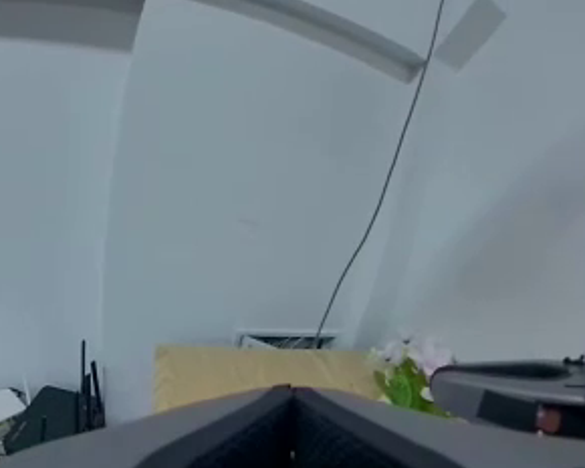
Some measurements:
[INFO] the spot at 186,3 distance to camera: 20.5 in.
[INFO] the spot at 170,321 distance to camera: 27.9 in.
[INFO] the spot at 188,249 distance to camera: 26.6 in.
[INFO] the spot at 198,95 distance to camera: 23.2 in.
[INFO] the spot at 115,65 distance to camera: 23.4 in.
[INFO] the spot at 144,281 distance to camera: 26.0 in.
